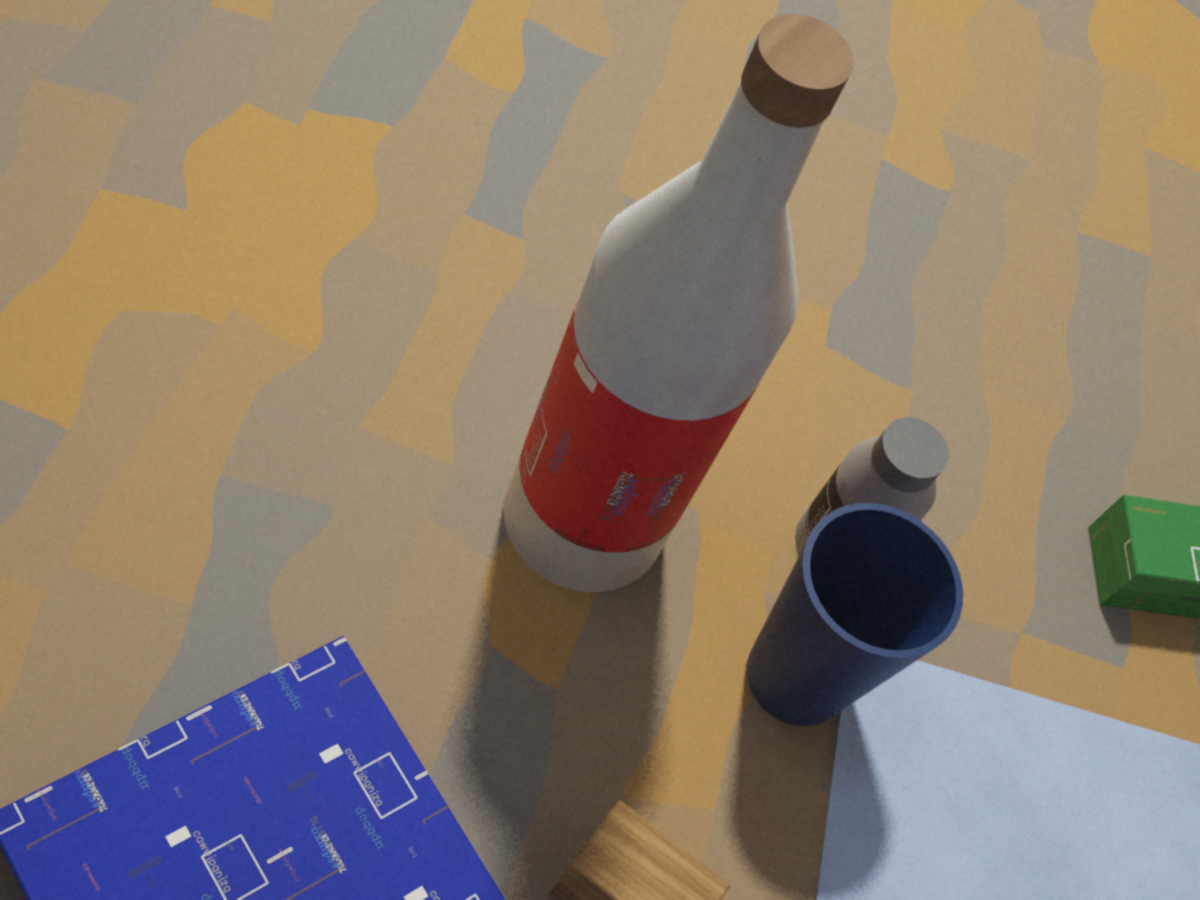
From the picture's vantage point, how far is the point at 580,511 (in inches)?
25.16

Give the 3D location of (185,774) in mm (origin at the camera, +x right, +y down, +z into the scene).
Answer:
(-155, 122, 583)

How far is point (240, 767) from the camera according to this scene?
0.59m

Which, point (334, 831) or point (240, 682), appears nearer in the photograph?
point (334, 831)

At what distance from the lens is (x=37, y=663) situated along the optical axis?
624 millimetres

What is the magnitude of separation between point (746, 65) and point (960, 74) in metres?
0.50

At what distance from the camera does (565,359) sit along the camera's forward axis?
593mm

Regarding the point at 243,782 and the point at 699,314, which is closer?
the point at 699,314

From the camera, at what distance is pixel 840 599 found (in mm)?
678

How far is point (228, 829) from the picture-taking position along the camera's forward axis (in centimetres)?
57.7

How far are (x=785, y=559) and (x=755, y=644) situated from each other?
0.06 m

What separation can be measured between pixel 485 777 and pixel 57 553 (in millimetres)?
201

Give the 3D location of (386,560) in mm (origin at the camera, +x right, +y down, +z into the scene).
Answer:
(-94, 48, 681)

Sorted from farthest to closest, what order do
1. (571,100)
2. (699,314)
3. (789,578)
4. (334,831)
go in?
(571,100)
(789,578)
(334,831)
(699,314)

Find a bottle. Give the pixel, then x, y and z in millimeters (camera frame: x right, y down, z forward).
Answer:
(674, 328), at (26, -42, 533)

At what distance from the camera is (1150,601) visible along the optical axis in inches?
29.54

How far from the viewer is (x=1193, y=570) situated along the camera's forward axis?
73.5cm

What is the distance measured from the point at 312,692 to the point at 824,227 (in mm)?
392
